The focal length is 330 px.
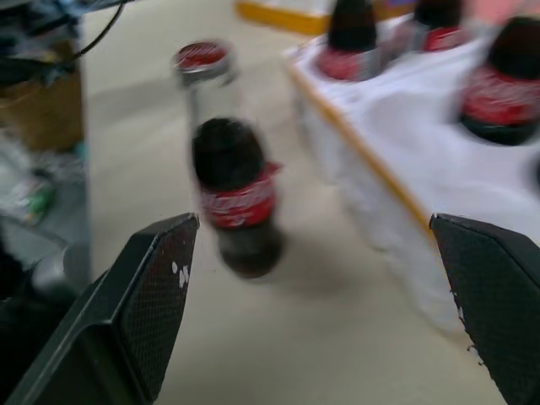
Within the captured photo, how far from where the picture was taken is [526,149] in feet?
0.643

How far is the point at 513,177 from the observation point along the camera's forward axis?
179mm

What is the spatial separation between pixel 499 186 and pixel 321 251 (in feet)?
0.411

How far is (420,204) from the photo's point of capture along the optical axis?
17.4cm

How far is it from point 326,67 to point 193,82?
14.6 cm

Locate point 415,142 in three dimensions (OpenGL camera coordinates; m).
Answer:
(0.095, 0.039, -0.212)

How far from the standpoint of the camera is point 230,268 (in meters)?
0.261

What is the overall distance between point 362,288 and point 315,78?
16.8 centimetres

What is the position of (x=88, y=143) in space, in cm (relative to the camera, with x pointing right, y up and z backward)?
(-21.6, 7.2, -40.1)

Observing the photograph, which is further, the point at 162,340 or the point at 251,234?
the point at 251,234

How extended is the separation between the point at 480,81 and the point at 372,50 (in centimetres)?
8.4

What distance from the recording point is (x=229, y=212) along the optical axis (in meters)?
0.209

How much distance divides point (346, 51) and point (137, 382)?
0.260m

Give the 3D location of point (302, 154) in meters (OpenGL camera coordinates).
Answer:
(0.036, 0.047, -0.328)

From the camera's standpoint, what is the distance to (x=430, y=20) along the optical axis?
0.260m

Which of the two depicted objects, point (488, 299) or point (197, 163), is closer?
point (488, 299)

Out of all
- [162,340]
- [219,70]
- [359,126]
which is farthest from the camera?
[359,126]

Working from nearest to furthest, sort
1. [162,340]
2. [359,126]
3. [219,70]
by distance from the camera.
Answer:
[162,340] < [219,70] < [359,126]

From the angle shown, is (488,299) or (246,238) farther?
(246,238)

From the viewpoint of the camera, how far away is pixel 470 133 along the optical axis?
216 mm

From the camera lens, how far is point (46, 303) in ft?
1.283

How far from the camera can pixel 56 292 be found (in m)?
0.390
